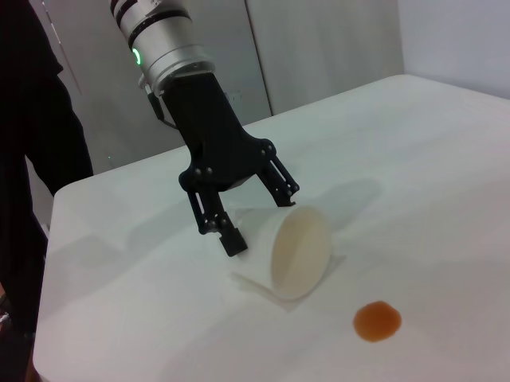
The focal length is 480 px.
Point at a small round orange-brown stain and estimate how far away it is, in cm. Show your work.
Location: (376, 321)
Endpoints: (356, 332), (397, 311)
Apparent span = sqrt((397 - 356)**2 + (332 - 311)**2) = 46 px
True span ~ 3.4 cm
Distance = focal length * true span / apparent span = 480 * 3.4 / 46 = 35.5 cm
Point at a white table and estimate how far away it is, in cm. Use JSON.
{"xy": [446, 152], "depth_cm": 54.5}
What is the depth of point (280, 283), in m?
0.376
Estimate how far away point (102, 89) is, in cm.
193.7
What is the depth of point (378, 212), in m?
0.463
